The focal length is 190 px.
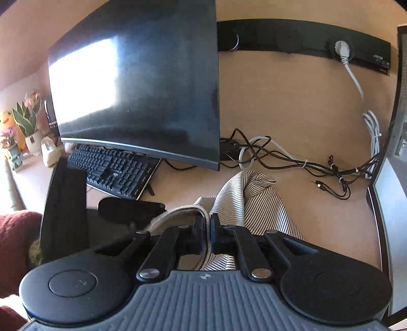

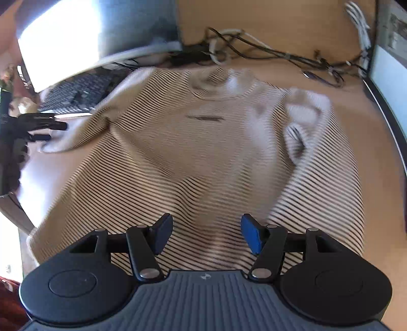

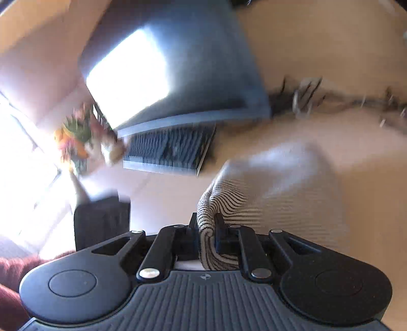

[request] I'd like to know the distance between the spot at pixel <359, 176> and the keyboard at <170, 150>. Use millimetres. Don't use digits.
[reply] four hundred fifty-two millimetres
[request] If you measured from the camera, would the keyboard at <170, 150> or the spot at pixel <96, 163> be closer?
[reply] the keyboard at <170, 150>
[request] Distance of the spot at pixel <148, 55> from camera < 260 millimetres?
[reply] no
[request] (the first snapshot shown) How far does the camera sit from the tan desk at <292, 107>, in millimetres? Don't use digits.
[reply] four hundred twenty-six millimetres
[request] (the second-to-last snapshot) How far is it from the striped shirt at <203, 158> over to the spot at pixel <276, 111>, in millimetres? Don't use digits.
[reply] one hundred eighteen millimetres
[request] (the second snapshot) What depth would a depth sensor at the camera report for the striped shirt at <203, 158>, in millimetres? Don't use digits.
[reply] two hundred thirteen millimetres
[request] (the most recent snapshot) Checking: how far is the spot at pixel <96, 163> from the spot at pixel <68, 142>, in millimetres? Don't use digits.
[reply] four hundred fifty millimetres
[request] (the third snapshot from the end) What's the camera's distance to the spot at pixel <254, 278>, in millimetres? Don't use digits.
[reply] fifty-four millimetres
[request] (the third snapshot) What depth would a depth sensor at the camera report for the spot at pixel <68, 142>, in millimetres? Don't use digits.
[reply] one thousand one hundred fifty-eight millimetres
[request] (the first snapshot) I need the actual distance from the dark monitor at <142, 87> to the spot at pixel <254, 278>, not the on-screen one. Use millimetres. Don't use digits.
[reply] three hundred eighty-five millimetres
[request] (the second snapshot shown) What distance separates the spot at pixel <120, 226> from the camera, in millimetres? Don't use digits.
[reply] one hundred seventy-four millimetres
